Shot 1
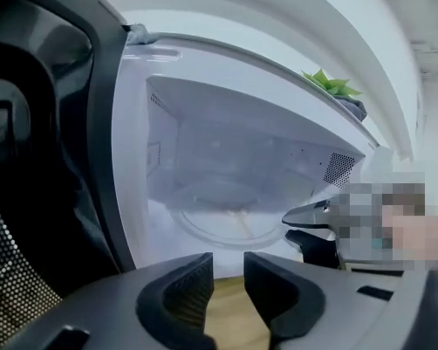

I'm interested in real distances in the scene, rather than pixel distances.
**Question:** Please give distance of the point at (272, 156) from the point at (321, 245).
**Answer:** About 0.284 m apart.

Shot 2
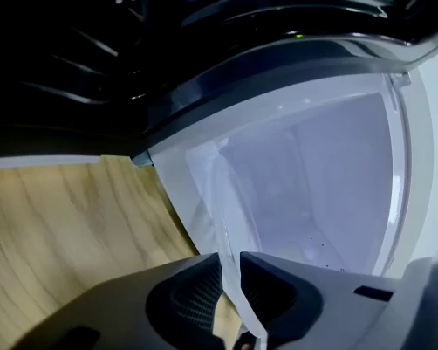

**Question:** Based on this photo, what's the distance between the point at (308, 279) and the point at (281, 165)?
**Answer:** Looks like 0.308 m.

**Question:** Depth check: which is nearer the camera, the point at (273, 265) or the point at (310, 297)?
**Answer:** I'd say the point at (310, 297).

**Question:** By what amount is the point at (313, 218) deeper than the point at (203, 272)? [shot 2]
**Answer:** 0.225 m.

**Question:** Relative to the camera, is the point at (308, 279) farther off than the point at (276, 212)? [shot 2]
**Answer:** No

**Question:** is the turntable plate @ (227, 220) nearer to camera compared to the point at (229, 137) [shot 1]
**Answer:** Yes

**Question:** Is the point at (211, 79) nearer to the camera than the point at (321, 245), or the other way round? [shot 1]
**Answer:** The point at (211, 79) is nearer the lens.

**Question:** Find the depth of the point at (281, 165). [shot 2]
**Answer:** Its depth is about 0.317 m.

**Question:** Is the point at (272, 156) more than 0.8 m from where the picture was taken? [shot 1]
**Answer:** No

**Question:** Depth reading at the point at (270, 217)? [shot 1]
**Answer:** Maybe 0.252 m.

